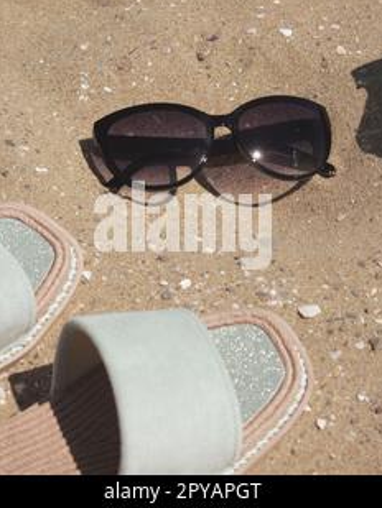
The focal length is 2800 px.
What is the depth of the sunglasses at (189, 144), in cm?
171.6
